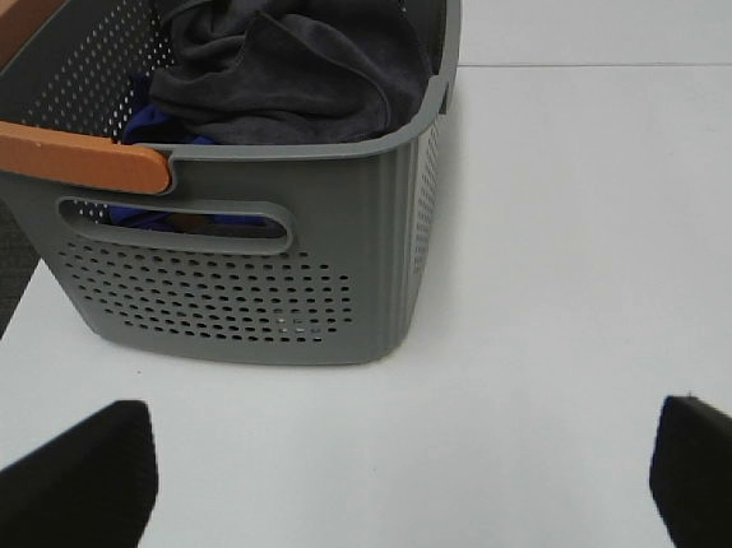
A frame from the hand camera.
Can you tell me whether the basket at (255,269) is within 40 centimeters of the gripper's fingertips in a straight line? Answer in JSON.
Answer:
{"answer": true}
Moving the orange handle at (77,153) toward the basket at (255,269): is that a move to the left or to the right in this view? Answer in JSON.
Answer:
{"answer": "right"}
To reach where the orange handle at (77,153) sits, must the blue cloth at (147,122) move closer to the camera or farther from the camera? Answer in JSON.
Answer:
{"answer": "closer"}
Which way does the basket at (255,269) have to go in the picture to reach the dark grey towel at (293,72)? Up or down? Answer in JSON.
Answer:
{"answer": "up"}
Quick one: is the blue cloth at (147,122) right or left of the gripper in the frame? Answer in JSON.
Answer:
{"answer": "left"}
